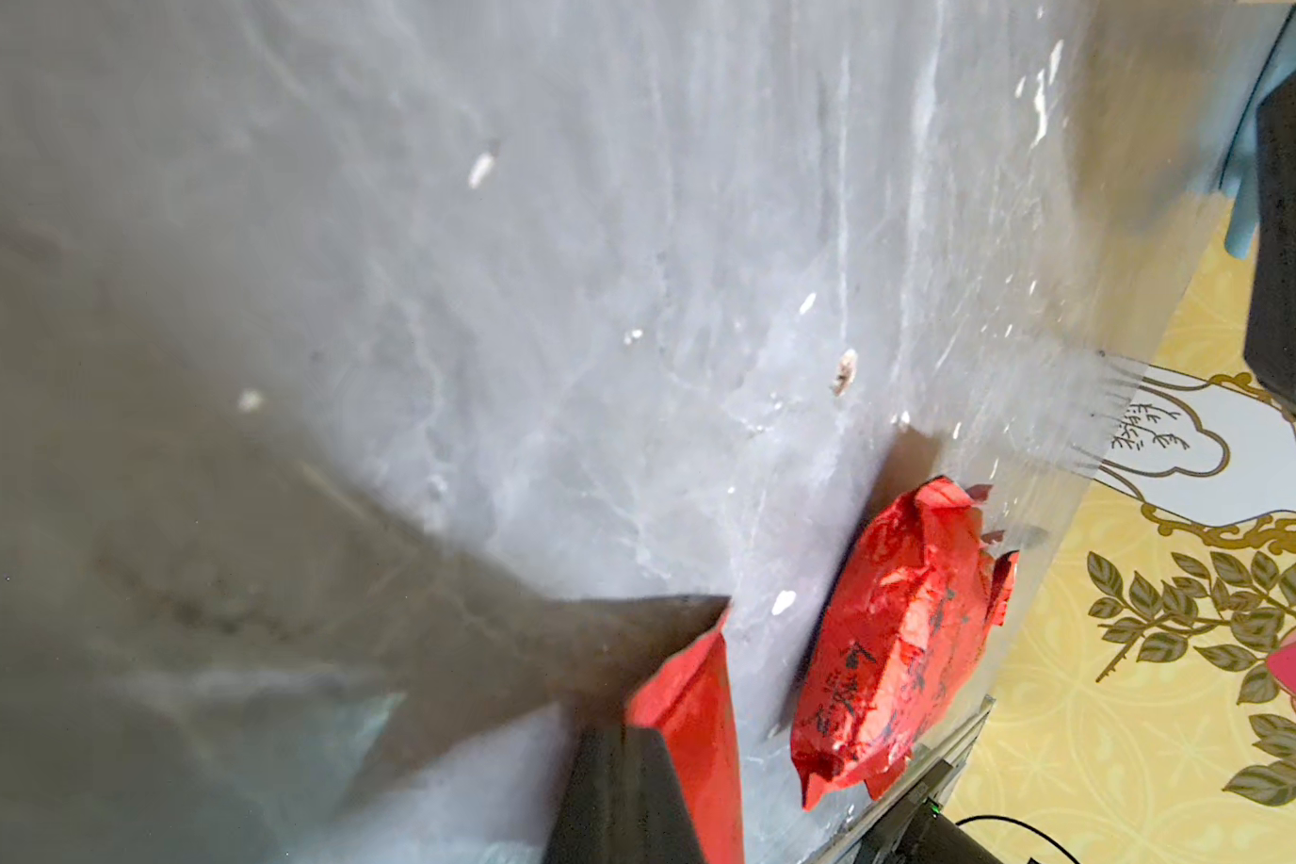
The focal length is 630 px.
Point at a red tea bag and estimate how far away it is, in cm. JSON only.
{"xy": [921, 593], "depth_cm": 17.0}
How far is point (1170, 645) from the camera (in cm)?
61.9
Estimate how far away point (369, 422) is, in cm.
6.7
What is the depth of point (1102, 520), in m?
0.67
